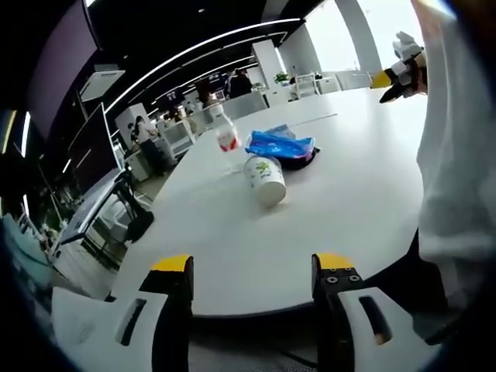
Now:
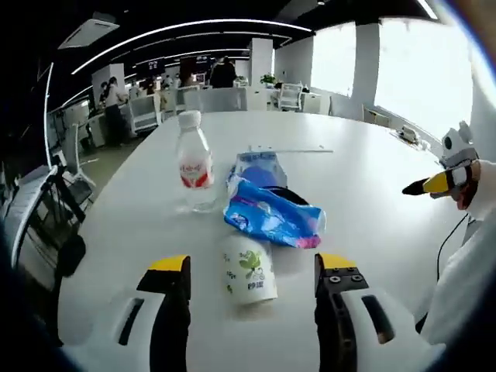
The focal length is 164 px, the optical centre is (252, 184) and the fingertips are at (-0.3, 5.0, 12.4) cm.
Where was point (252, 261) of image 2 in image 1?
[263, 165]
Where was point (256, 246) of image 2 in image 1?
[267, 160]
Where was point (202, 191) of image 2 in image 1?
[235, 152]
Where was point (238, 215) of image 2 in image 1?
[253, 149]
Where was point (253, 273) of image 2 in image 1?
[264, 170]
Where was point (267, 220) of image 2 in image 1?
[272, 148]
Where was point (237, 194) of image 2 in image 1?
[253, 140]
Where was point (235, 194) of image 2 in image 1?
[252, 140]
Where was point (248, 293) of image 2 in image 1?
[262, 179]
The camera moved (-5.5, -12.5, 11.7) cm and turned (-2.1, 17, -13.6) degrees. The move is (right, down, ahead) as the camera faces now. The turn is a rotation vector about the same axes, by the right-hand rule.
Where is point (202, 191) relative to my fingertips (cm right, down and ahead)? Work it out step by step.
Match in image 1: (235, 152)
Lens distortion: small
With the camera's turn undone = (235, 152) rotated by (2.1, -17, 13.6) degrees = (193, 134)
Shift in y = 134 - 191 = -57 px
Pixels from centre = 134 - 184 = -50 px
Depth = (focal length * move down - pixels from centre * move ahead) / shift = (164 * (-12.5) - (-50) * 11.7) / (-57) = (-2050 - (-585)) / (-57) = -1465 / (-57) = 25.7 cm
Right of the camera ≈ -8.1 cm
Down from the camera ≈ 1.1 cm
From the fingertips = (right, down, depth) - fingertips = (-8.1, 1.1, 25.7) - (-0.3, 5.0, 12.4) = (-7.8, -3.9, 13.3) cm
Between the fingers? no
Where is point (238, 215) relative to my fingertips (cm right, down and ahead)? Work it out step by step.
Match in image 1: (253, 149)
Lens distortion: small
With the camera's turn undone = (253, 149) rotated by (2.1, -17, 13.6) degrees = (213, 137)
Shift in y = 137 - 215 = -78 px
Pixels from centre = 137 - 184 = -47 px
Depth = (focal length * move down - pixels from centre * move ahead) / shift = (164 * (-12.5) - (-47) * 11.7) / (-78) = (-2050 - (-549.9)) / (-78) = -1500.1 / (-78) = 19.2 cm
Right of the camera = (x - centre x) * depth / focal length = (238 - 252) * 19.2 / 164 = -1.6 cm
Down from the camera = (y - centre y) * depth / focal length = (215 - 184) * 19.2 / 164 = 3.6 cm
From the fingertips = (right, down, depth) - fingertips = (-1.6, 3.6, 19.2) - (-0.3, 5.0, 12.4) = (-1.3, -1.4, 6.8) cm
Between the fingers? no
